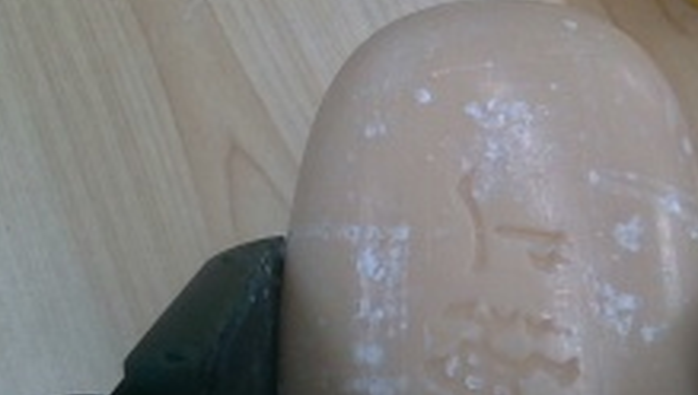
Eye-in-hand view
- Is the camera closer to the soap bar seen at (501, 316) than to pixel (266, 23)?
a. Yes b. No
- a. Yes
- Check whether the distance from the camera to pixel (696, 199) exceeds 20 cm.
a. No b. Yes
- a. No
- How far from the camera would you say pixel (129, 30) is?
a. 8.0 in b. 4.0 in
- a. 8.0 in
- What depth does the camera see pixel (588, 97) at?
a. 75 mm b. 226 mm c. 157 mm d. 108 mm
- a. 75 mm
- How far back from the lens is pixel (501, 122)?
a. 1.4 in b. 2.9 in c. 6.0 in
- b. 2.9 in
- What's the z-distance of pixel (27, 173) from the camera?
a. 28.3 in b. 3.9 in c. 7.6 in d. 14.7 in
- c. 7.6 in
